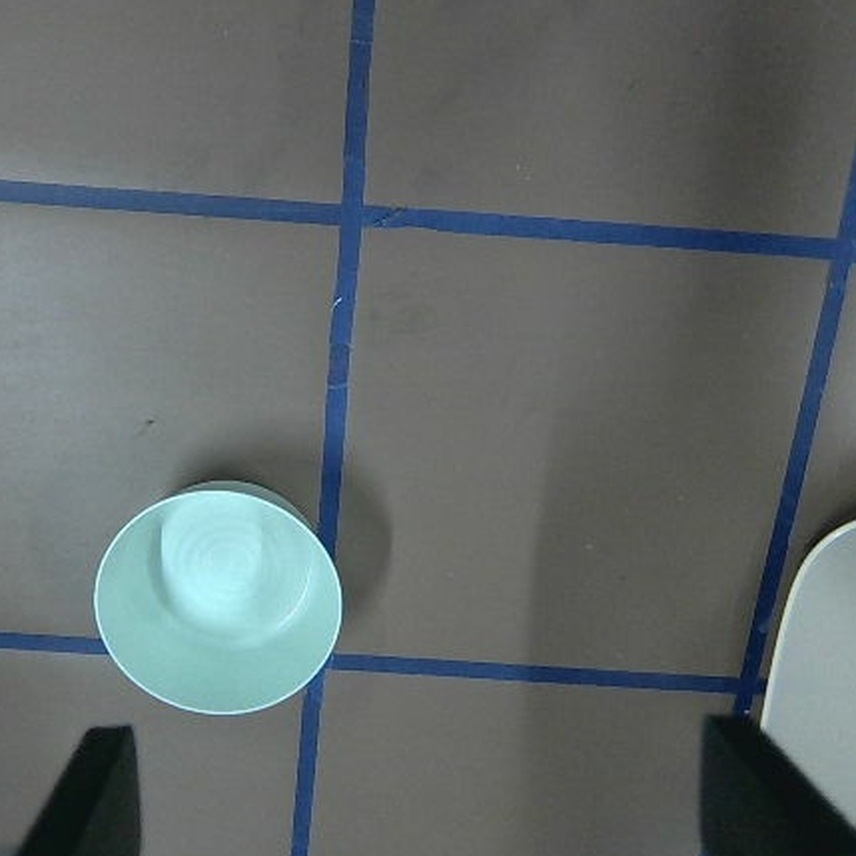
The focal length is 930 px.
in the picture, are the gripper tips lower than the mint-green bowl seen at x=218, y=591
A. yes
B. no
A.
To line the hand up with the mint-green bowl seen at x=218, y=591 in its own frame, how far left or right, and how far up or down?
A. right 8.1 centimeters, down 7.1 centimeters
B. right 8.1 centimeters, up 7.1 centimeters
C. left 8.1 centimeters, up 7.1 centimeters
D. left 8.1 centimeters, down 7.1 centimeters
D.
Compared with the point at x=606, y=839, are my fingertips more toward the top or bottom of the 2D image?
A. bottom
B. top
B.
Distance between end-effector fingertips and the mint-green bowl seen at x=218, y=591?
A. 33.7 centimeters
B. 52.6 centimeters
A.
